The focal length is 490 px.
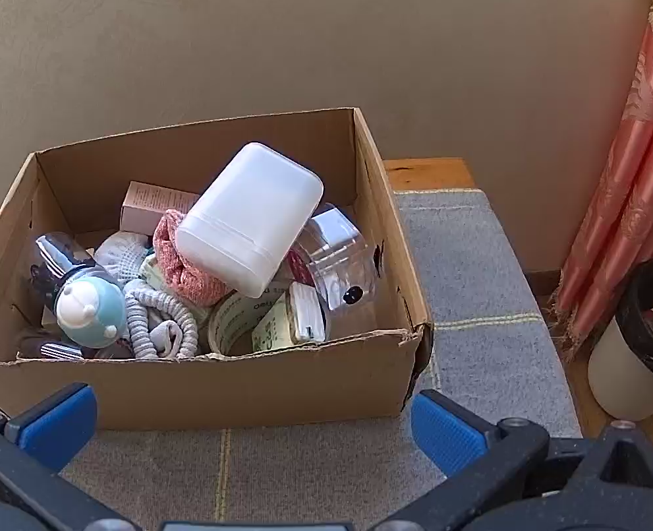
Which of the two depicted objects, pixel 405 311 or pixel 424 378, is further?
pixel 424 378

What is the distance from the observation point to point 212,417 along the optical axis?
295mm

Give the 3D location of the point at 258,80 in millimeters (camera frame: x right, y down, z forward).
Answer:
(-90, -259, 650)

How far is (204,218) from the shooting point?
0.285 m

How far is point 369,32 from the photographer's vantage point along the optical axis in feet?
2.019

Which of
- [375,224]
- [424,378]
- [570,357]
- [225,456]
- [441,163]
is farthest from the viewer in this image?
[570,357]

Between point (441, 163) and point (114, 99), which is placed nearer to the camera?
point (441, 163)

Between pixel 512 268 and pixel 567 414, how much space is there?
0.466 ft

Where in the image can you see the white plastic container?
(249, 219)

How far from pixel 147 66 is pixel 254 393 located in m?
0.527

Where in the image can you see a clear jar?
[339, 258]

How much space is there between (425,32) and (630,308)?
1.867 ft

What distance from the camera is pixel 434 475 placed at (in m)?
0.293

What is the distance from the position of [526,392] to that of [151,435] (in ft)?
0.886

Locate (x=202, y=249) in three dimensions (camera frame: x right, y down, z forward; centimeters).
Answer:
(-7.3, -1.0, 28.3)

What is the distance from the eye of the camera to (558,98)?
71.0cm

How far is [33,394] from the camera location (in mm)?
257

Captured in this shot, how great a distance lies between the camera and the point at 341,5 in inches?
22.92

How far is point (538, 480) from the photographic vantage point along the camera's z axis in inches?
3.22
